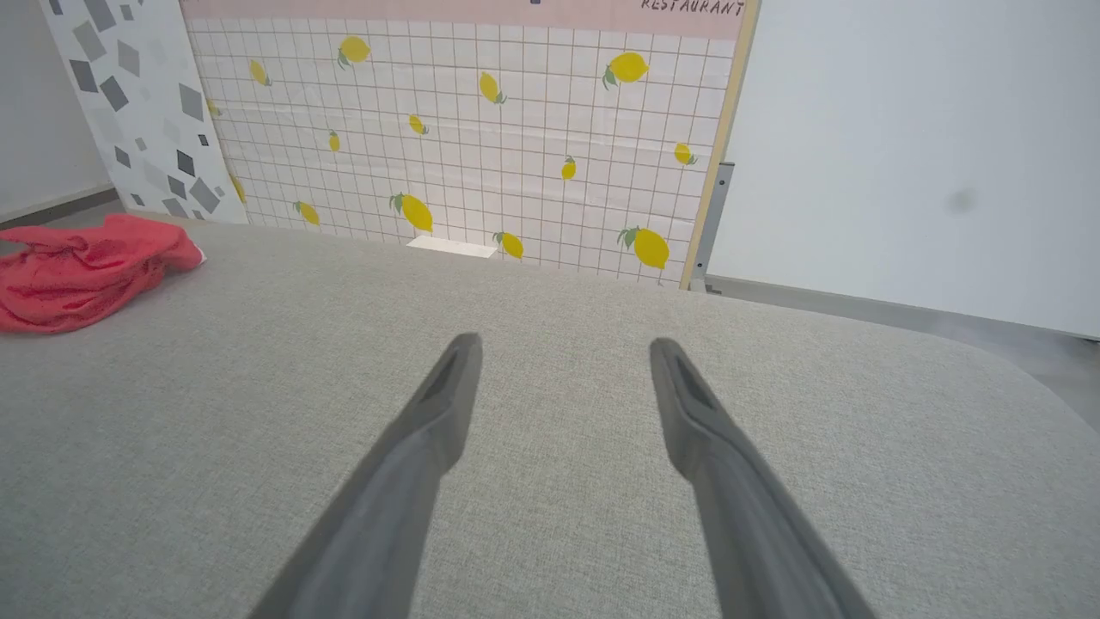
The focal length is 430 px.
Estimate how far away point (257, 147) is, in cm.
111.3
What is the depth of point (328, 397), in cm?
30.1
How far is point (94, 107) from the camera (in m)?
1.182
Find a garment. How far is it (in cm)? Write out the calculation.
Location: (87, 266)
Edge pixels: (92, 227), (105, 317)
Size in the image = √((105 − 92)² + (317 − 227)²) = 91 px
Real size ≈ 8.4 cm
Distance from the camera = focal length × real size ÷ size in the image = 430 × 8.4 ÷ 91 = 39.7 cm
